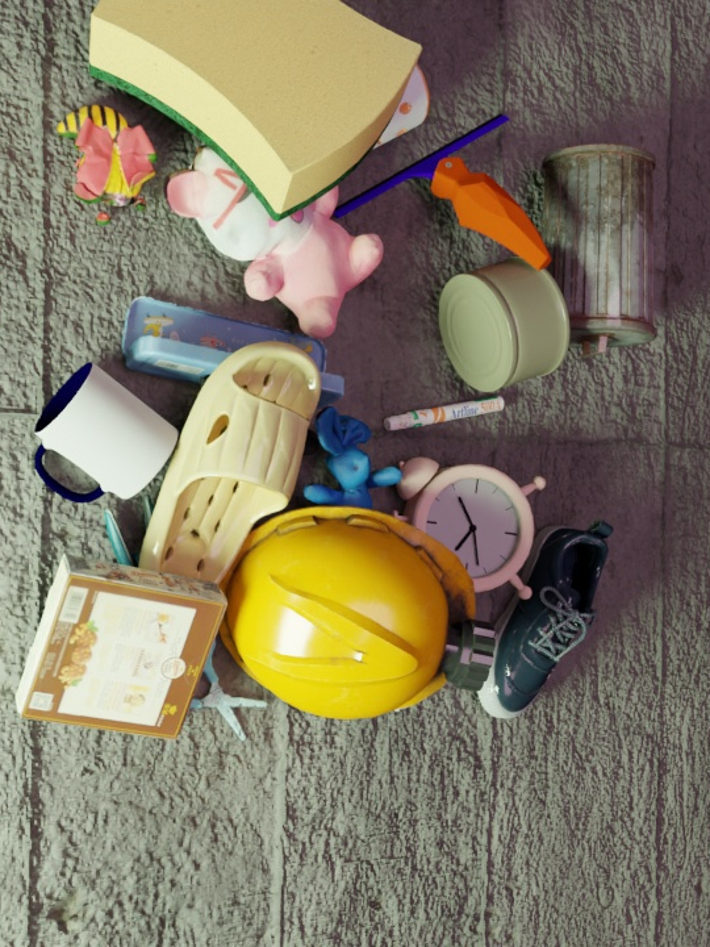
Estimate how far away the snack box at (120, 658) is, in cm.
105.3
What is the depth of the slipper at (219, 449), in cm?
107.1
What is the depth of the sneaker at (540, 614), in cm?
129.8
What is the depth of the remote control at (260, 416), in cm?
114.0
